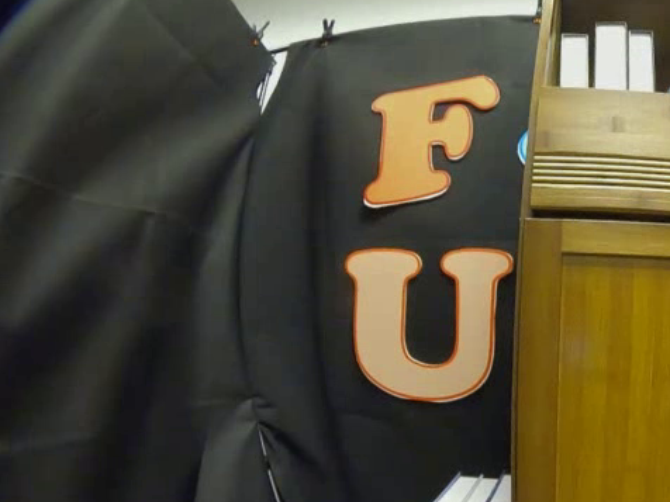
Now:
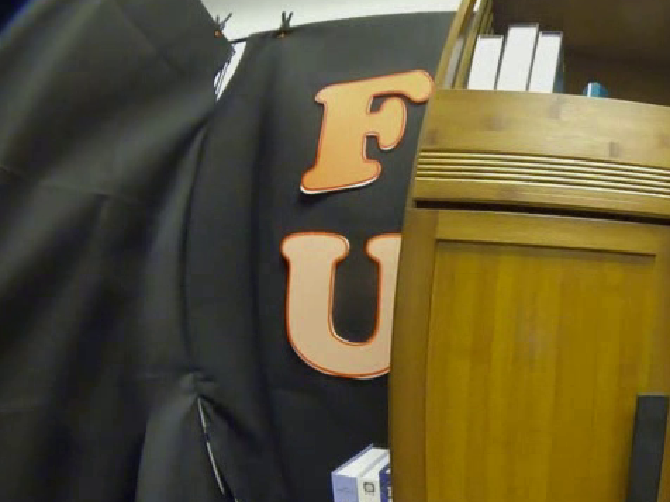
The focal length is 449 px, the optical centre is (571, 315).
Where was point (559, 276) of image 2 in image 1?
out of view
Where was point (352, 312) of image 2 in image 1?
[427, 333]
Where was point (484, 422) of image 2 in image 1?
[622, 452]
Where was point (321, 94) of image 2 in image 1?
[378, 103]
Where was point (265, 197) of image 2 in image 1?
[323, 212]
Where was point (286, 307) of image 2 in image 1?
[353, 328]
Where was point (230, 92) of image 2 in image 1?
[275, 103]
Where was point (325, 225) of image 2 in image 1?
[394, 241]
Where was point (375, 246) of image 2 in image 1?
[450, 262]
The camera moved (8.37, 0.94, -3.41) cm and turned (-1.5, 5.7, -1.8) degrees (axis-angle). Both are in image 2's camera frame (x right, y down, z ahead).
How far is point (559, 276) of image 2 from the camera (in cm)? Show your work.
In image 1: out of view, so can't triangulate
Depth: about 41.6 cm
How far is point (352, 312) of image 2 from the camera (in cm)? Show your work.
In image 1: (427, 333)
Lens distortion: too large to triangulate
Depth: about 78.7 cm
